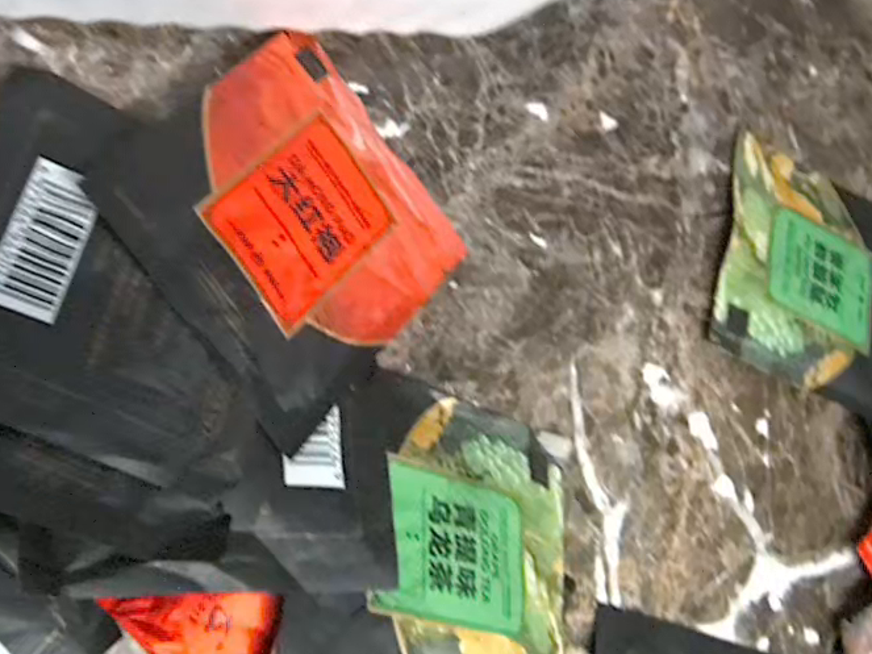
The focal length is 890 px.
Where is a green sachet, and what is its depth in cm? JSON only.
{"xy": [793, 304], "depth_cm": 31.1}
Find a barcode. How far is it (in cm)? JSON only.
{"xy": [30, 271], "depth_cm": 19.2}
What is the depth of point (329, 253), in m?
0.231
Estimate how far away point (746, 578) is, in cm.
29.2
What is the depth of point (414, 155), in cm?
26.2
